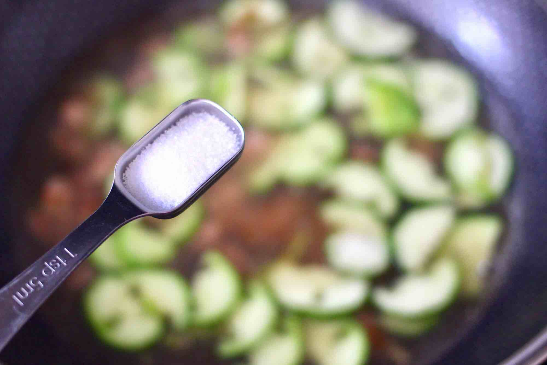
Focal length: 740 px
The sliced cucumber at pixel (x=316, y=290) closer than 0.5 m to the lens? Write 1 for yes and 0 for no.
1
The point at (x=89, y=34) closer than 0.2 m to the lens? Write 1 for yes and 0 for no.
0
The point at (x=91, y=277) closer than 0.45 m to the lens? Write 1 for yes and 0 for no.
1
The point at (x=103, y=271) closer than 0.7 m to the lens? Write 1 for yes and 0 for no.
1
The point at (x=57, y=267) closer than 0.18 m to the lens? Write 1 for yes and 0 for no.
0
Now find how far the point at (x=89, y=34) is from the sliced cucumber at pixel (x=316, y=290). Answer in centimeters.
18
